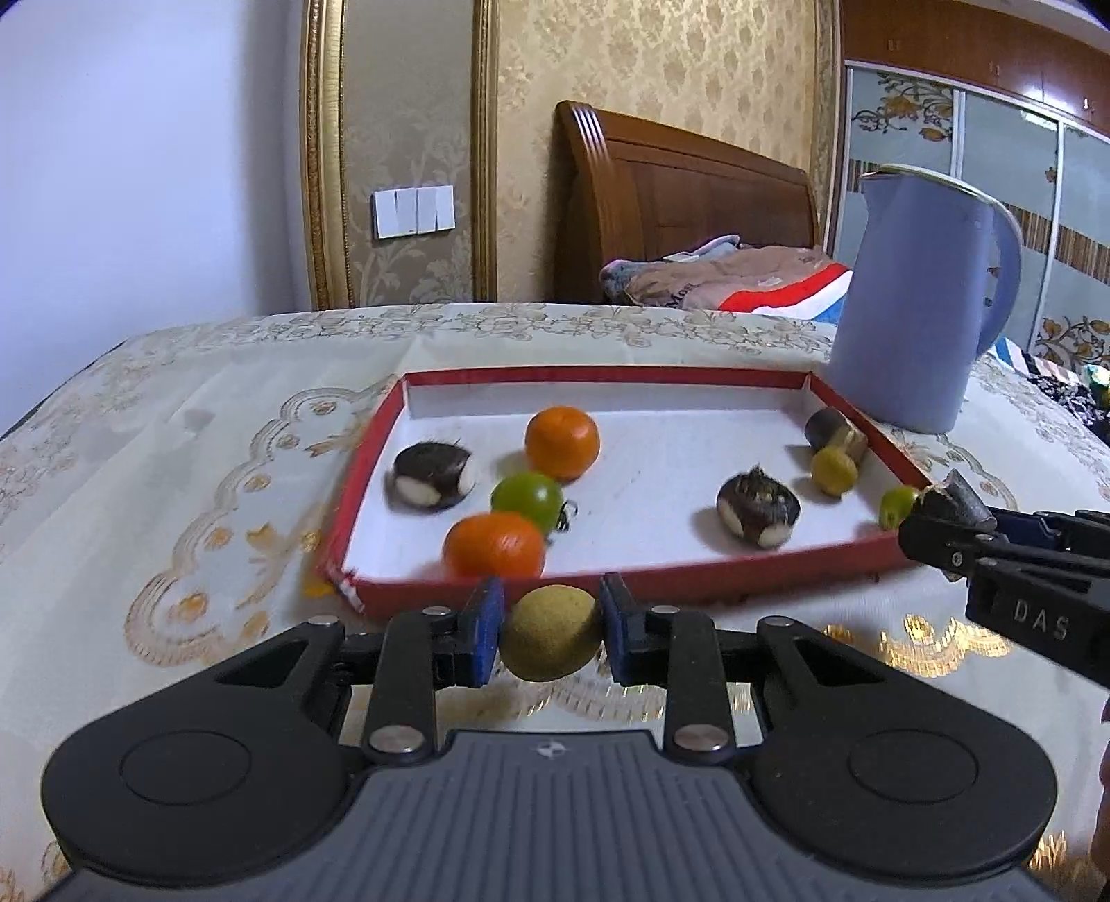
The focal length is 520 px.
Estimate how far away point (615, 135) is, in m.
1.103
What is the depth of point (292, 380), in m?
0.412
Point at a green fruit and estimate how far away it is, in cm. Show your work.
Position in the image: (533, 496)
Endpoints: (499, 483), (560, 512)
Size in pixels = √((560 - 499)² + (512 - 483)²) = 68 px
Real size ≈ 3.2 cm
Depth = focal length · real size / size in pixels = 520 · 3.2 / 68 = 24.5 cm
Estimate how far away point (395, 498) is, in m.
0.274
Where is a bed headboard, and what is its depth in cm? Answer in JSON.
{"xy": [653, 192], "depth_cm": 123.5}
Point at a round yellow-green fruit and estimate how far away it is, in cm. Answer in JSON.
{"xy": [553, 631], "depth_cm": 12.5}
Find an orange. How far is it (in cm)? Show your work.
Position in the image: (560, 436)
Endpoints: (528, 424), (596, 458)
Size in pixels = √((596 - 528)² + (458 - 424)²) = 76 px
Real size ≈ 4.3 cm
Depth = focal length · real size / size in pixels = 520 · 4.3 / 76 = 29.4 cm
